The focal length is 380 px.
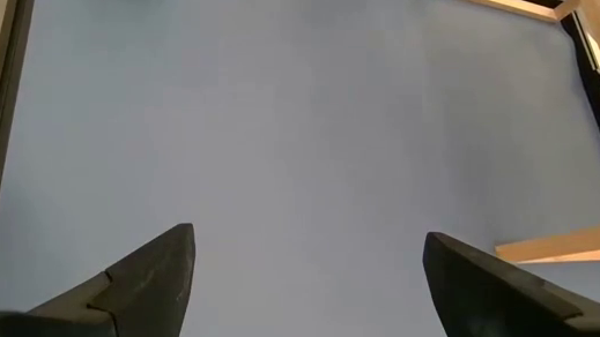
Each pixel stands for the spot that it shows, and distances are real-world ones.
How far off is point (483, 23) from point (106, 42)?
507 millimetres

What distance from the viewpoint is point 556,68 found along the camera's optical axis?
1.943 ft

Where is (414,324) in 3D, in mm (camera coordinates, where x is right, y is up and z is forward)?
(104, -144, 343)

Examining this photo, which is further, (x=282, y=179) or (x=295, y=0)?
(x=295, y=0)

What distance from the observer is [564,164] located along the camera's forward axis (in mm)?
514

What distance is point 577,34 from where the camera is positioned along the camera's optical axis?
63.3 centimetres

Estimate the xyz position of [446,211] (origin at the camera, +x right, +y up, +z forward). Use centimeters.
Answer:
(15.7, -4.7, 41.0)

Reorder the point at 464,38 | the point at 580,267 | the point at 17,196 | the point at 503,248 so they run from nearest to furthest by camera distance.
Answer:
the point at 17,196 < the point at 503,248 < the point at 580,267 < the point at 464,38

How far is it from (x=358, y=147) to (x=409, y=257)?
12.2 centimetres

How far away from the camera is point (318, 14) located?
44.1 centimetres

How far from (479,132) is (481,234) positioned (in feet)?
0.439

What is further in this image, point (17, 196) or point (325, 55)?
point (325, 55)

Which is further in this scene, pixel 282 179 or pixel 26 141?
pixel 282 179

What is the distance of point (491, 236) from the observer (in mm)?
420

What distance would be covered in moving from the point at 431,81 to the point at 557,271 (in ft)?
0.870

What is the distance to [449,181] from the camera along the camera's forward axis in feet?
1.400

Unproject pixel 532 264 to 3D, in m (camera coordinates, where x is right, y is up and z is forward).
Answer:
(0.259, -0.108, 0.428)

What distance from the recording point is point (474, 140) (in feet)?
1.533

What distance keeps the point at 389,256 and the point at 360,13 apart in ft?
0.972

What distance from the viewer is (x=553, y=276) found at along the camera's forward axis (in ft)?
1.422

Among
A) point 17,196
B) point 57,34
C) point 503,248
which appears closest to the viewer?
point 17,196

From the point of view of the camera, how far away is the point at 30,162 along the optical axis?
270 mm

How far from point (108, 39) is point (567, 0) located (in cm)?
68.0
